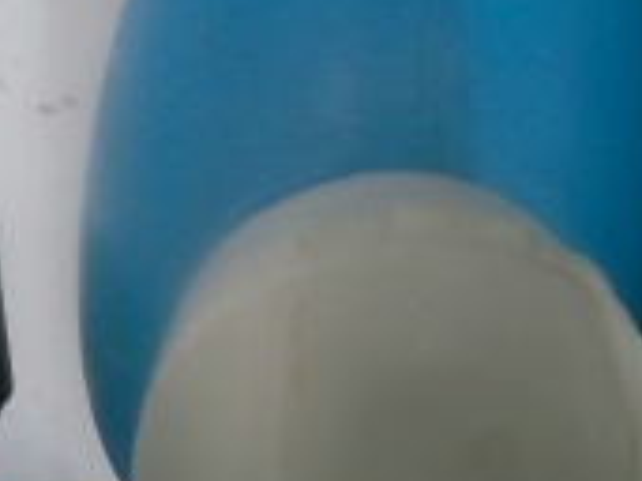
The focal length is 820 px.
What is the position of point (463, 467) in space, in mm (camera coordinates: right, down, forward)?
(11, 18, 67)

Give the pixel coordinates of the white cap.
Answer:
[407,434]

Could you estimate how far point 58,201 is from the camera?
377 mm

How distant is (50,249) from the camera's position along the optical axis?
383 mm

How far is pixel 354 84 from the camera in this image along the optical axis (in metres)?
0.074

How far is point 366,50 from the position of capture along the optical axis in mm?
68

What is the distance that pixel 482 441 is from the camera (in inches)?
2.66

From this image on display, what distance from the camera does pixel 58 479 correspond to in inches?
16.36

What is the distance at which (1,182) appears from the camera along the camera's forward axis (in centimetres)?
37.1

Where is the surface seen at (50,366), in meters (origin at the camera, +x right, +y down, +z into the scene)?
(-0.134, 0.062, 0.398)

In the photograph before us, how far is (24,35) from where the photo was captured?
0.355 meters
